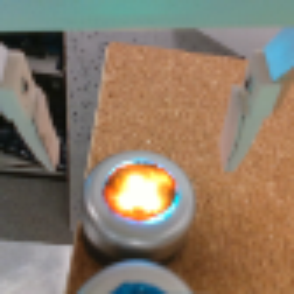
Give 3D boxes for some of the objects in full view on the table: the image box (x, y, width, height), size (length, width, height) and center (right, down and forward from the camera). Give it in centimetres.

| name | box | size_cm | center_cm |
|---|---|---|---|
| silver metal can | [84, 150, 112, 109] | [6.4, 6.3, 4.2] | [-0.6, 4.1, 22.4] |

